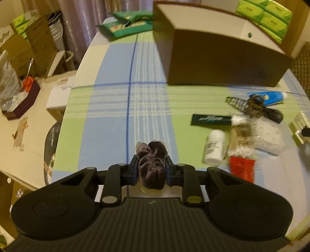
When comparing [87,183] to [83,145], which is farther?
[83,145]

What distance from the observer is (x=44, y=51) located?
0.729 meters

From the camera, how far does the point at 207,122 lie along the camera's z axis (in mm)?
223

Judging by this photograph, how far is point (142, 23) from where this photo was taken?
1.306ft

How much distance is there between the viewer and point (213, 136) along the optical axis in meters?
0.197

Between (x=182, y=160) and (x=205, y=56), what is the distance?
177 mm

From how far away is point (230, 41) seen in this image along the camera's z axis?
0.191 m

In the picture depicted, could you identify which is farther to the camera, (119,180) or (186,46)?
(186,46)

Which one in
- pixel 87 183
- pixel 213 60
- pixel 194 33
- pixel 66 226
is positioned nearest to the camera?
pixel 66 226

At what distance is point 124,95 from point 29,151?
556mm

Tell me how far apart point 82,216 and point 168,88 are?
0.854ft

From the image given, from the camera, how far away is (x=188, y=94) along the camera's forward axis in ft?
0.890

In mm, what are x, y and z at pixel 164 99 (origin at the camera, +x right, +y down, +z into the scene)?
(22, -44, 261)

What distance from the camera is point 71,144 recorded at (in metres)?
0.206

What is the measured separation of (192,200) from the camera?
0.198ft

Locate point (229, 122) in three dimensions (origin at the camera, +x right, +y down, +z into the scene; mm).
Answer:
(122, -1, 206)

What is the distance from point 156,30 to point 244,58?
0.228m

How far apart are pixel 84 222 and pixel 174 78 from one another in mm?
265

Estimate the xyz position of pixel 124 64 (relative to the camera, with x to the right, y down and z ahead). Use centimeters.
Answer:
(-6.6, -13.7, 31.0)

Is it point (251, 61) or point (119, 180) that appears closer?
point (119, 180)

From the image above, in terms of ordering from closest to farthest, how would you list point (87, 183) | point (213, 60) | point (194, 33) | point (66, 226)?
1. point (66, 226)
2. point (87, 183)
3. point (194, 33)
4. point (213, 60)

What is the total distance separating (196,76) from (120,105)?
0.156 m

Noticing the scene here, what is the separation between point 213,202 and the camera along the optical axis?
0.055 meters
